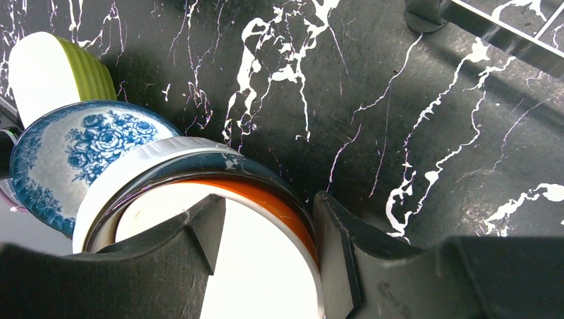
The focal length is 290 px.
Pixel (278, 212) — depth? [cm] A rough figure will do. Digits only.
14
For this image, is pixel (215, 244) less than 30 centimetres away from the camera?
Yep
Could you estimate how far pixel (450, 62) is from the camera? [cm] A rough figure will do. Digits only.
15
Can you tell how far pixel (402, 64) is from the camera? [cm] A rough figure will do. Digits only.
16
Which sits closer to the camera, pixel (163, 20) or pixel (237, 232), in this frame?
pixel (237, 232)
